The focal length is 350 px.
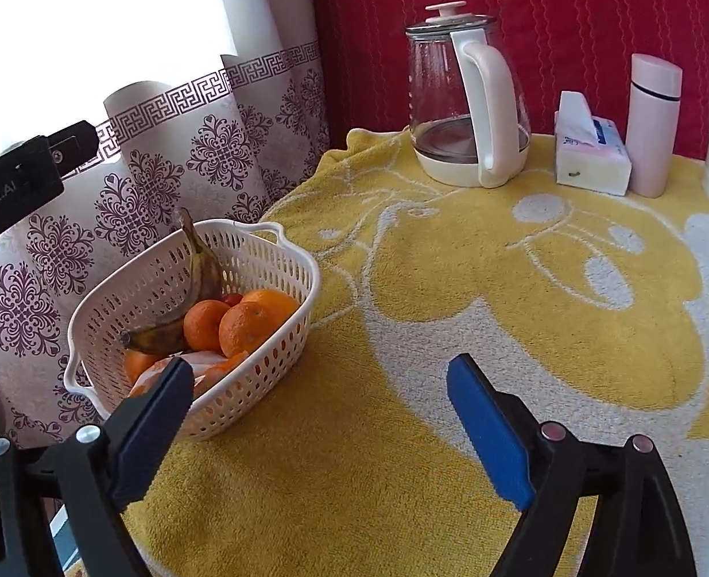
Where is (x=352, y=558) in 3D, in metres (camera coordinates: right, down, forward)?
(0.003, 0.139, 0.142)

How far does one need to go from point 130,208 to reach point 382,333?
0.383m

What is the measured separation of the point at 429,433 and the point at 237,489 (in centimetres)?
11.7

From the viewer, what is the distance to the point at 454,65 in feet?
1.007

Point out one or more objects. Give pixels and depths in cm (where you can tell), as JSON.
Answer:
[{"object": "white perforated basket", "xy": [266, 252], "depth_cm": 25.8}, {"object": "tissue box", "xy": [591, 154], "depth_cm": 30.4}, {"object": "yellow-towelled table", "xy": [438, 430], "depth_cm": 19.3}, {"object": "browned banana", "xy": [203, 263], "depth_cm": 27.0}, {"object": "pink flask", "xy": [654, 125]}, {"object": "glass kettle", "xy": [461, 114]}]

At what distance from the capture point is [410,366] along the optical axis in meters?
0.230

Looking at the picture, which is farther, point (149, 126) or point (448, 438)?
point (149, 126)

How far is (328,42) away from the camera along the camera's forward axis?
767mm

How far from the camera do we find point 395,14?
64.7 cm

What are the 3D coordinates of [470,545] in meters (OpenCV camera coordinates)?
(0.062, 0.131, 0.138)

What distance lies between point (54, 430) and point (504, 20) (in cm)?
110.4

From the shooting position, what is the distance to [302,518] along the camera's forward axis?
0.531ft

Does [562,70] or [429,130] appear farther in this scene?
[562,70]

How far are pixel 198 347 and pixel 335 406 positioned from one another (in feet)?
0.324

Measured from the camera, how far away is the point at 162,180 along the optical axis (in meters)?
0.536

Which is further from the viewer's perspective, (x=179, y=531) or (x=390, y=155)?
(x=390, y=155)

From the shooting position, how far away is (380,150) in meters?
0.438

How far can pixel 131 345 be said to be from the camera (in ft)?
0.634
